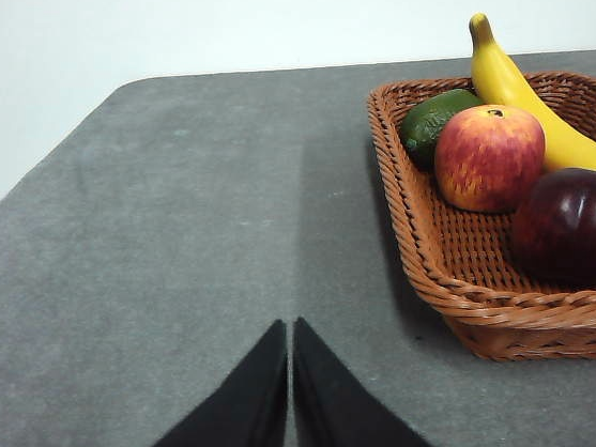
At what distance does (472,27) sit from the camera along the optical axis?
1.241 ft

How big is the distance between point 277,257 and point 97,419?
0.483ft

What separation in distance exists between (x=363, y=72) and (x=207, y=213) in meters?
0.386

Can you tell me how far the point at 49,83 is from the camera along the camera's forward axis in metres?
0.718

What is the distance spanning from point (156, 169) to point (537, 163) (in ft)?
1.051

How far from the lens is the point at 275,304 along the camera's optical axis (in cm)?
29.7

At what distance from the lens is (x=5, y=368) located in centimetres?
26.7

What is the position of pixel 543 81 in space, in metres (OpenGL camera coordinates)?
(0.210, 0.122, -0.420)

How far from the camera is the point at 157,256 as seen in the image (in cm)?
34.4

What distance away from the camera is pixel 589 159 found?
323mm

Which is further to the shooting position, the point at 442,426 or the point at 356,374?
the point at 356,374

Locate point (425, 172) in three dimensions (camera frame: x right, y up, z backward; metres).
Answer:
(0.101, 0.041, -0.388)

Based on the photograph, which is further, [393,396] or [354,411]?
[393,396]

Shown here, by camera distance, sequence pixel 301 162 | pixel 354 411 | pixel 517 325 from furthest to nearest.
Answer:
pixel 301 162, pixel 517 325, pixel 354 411

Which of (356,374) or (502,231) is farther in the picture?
(502,231)

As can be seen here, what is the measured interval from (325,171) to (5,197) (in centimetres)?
28.6

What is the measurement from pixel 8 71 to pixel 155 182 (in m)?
0.447

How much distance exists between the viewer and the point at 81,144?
0.520m

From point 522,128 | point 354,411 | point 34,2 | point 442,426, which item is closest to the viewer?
point 354,411

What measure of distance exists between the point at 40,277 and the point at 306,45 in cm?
49.4

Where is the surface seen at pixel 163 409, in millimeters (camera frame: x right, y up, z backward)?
(-66, -91, -240)

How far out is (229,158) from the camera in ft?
1.533

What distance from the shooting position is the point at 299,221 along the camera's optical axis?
0.369m
